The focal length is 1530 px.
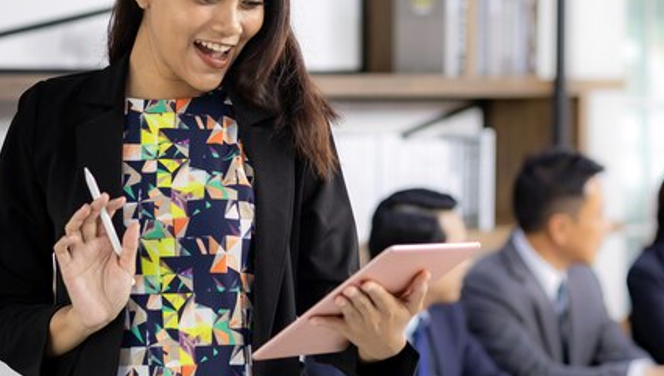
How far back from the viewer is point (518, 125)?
4810 millimetres

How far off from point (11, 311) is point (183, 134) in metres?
0.26

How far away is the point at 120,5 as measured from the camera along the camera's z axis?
1723 mm

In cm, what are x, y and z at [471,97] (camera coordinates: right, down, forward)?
(43, -28, 472)

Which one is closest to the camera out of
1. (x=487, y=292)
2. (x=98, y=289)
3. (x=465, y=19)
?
(x=98, y=289)

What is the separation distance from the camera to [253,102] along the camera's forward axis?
1.68m

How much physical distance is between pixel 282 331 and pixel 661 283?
2.56 meters

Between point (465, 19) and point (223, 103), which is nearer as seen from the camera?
point (223, 103)

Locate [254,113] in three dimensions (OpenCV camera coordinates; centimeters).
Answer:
(-8, -8, 168)

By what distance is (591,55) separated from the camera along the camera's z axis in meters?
5.02

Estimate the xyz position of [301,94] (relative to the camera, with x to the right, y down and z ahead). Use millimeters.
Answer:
(-34, -105, 1720)

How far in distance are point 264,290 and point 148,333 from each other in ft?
0.42

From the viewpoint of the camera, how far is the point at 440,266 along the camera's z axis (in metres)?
1.69

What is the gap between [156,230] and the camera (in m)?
1.63

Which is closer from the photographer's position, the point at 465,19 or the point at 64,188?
the point at 64,188

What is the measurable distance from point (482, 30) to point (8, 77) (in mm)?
1565

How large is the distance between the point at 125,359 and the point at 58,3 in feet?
7.92

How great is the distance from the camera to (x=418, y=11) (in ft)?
14.4

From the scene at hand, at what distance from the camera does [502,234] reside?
179 inches

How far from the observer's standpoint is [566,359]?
3.72 m

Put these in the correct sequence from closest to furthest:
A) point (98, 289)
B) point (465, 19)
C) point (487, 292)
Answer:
point (98, 289) < point (487, 292) < point (465, 19)

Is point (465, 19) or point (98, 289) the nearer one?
point (98, 289)

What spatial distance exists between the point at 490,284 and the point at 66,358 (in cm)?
207
